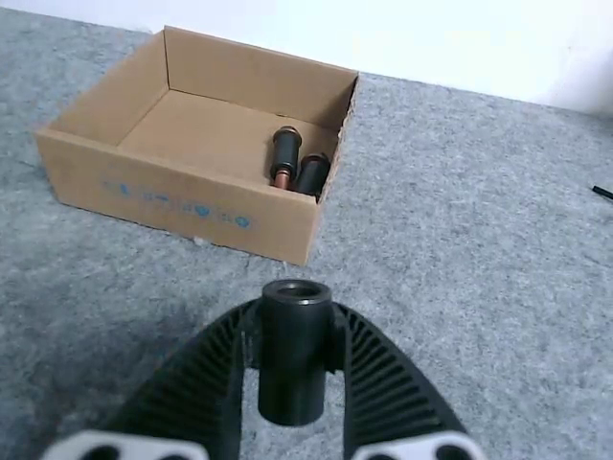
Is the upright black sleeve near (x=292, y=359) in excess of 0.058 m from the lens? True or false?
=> True.
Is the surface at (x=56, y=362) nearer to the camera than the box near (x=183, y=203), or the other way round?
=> The surface at (x=56, y=362) is closer.
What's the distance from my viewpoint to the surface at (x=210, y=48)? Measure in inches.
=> About 12.7 in.
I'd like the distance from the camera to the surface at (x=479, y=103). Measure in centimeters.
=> The depth is 41.6 cm.
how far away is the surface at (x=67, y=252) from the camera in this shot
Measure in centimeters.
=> Roughly 23.2 cm from the viewpoint.
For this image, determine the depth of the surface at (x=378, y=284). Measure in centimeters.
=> It's 24.7 cm away.
